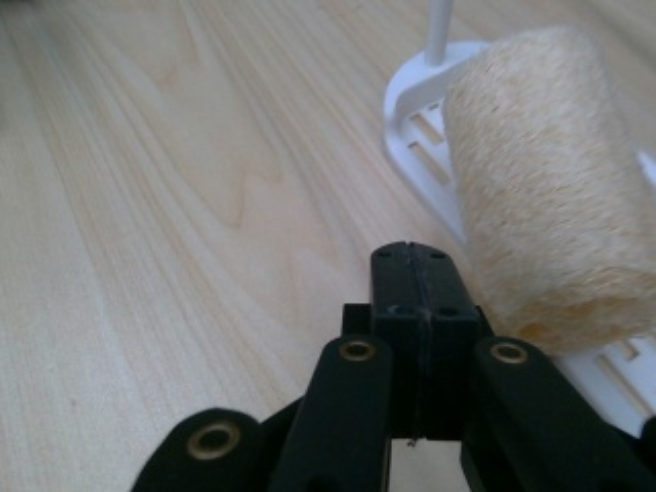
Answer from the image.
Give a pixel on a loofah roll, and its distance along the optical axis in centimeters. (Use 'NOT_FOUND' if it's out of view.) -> x=554, y=193, 10 cm
